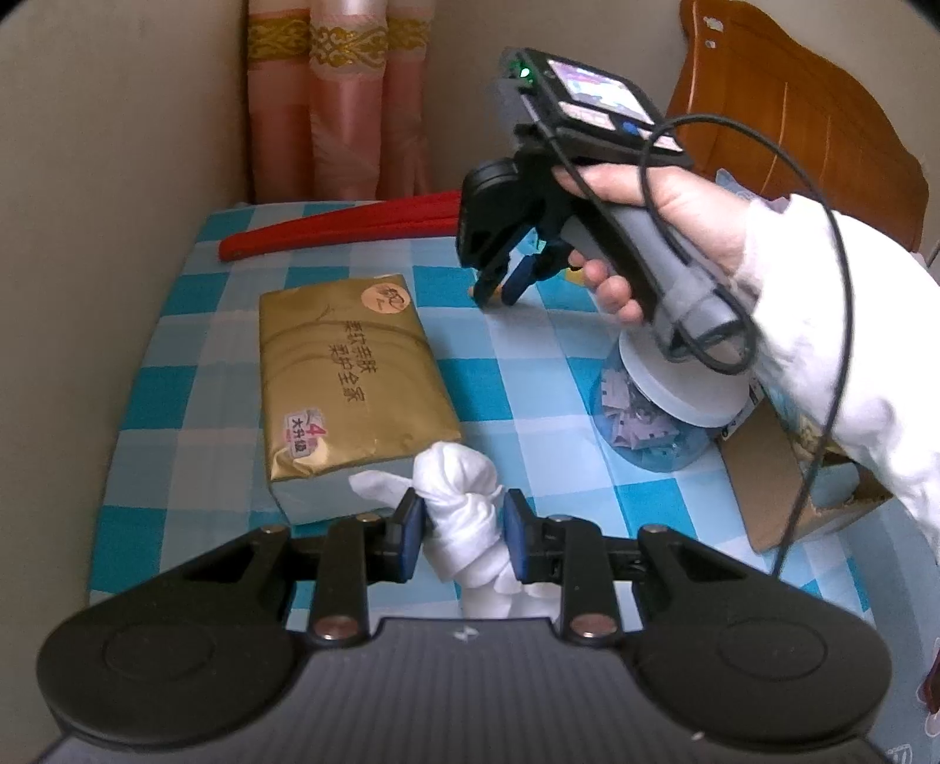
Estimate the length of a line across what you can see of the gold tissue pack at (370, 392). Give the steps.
Physical size ≈ 9.0 cm
Edge pixels: (262, 412), (442, 380)
Size in pixels = √((442 - 262)² + (412 - 380)²) = 183 px
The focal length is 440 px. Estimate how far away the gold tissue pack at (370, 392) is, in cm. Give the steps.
Distance from the camera = focal length · physical size / size in pixels = 440 · 9.0 / 183 = 21.6 cm
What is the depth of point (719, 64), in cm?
71.6
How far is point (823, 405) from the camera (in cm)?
14.7
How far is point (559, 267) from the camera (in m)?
0.291
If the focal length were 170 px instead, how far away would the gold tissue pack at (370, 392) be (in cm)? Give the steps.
Distance from the camera = focal length · physical size / size in pixels = 170 · 9.0 / 183 = 8.4 cm
